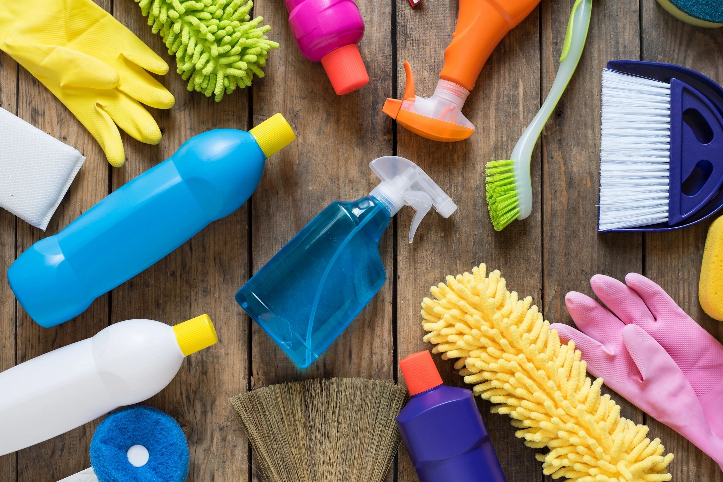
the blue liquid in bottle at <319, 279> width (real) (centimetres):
8.5
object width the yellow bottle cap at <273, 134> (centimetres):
3.0
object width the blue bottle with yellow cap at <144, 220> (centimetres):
6.7
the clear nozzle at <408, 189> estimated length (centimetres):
8.2
